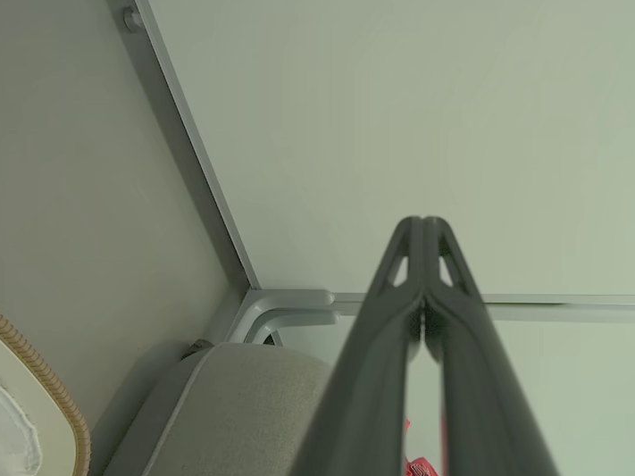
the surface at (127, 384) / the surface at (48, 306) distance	20.0cm.
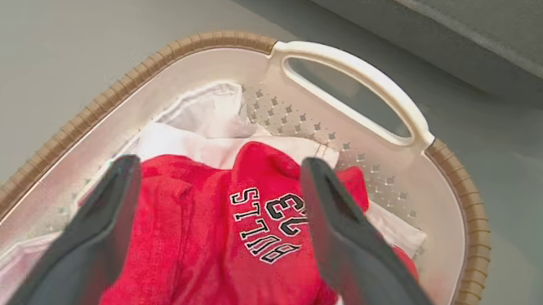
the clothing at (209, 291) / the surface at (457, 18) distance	30.8cm.
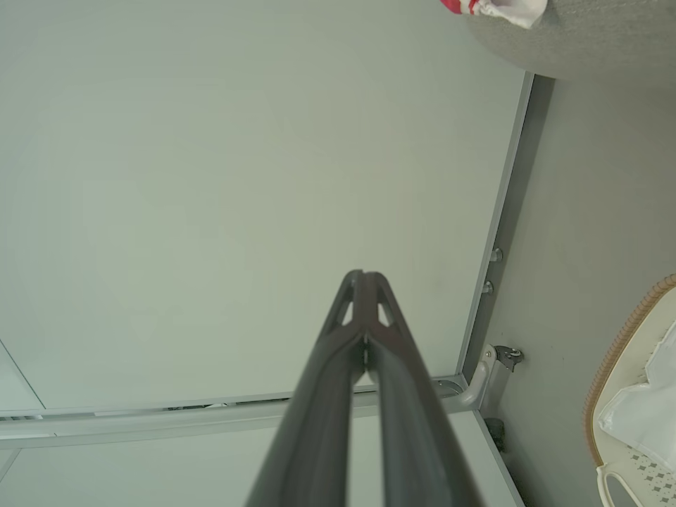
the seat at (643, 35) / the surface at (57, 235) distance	90.1cm.
